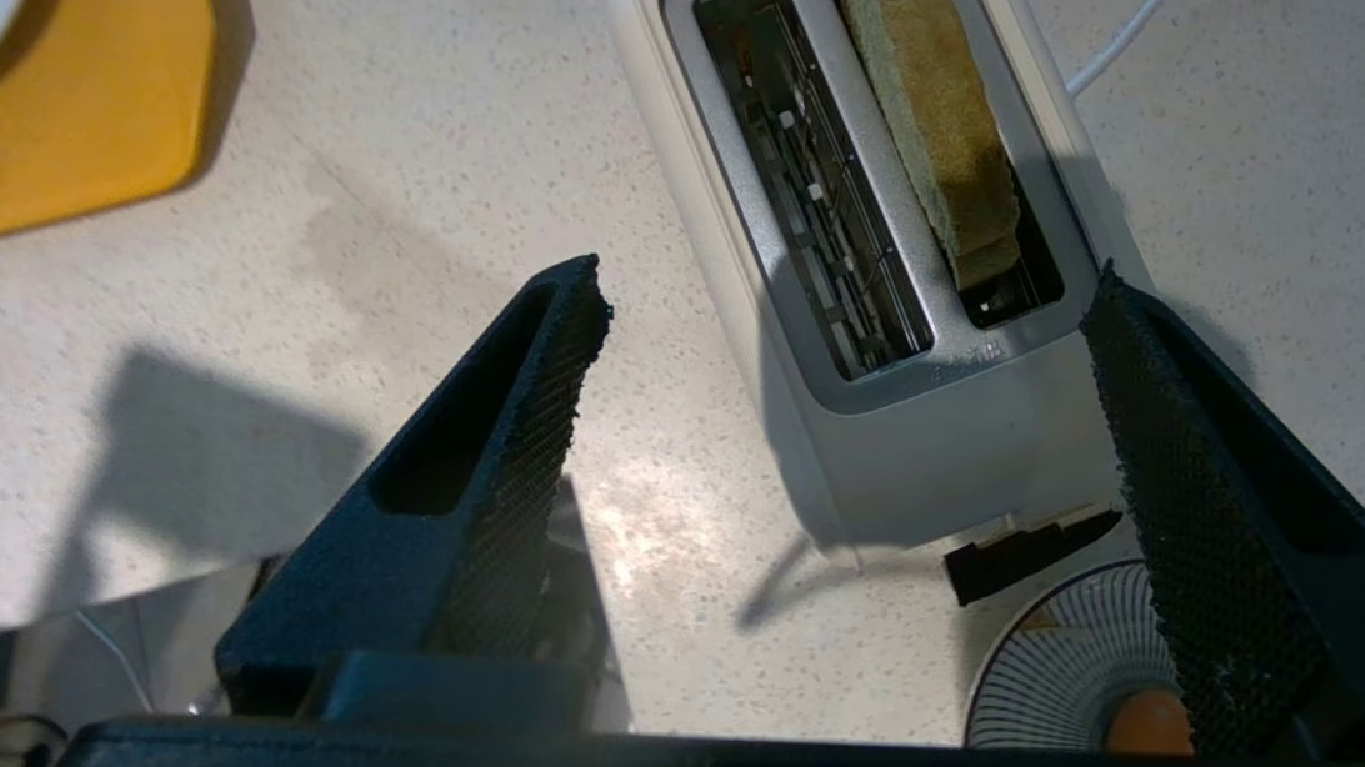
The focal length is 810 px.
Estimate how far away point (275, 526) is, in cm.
39.7
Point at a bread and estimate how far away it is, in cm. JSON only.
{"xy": [900, 14], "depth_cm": 18.0}
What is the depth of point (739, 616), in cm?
38.9
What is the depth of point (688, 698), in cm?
38.6
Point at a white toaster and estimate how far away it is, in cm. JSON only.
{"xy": [918, 379], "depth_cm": 23.7}
